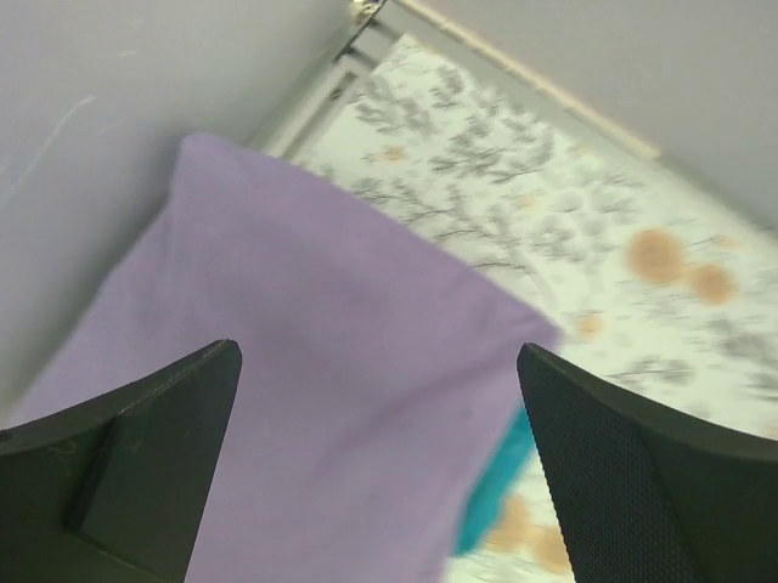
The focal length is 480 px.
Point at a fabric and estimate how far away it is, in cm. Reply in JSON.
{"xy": [379, 400], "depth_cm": 28.9}
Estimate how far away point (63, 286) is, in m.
0.282
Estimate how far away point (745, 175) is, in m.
0.302
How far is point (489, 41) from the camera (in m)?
0.345
